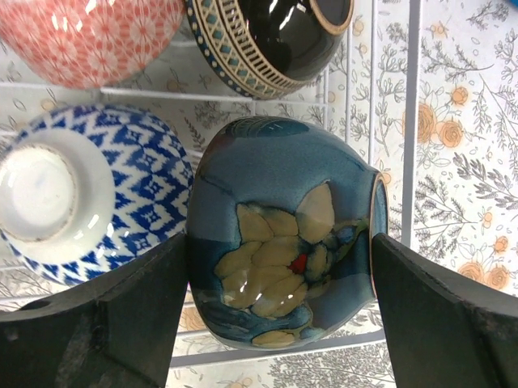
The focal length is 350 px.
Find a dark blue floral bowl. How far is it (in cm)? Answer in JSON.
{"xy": [287, 202], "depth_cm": 13.3}
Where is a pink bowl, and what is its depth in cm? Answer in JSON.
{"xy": [87, 42], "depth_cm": 16.9}
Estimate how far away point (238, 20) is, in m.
0.18
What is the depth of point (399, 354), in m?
0.11
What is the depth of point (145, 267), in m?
0.10
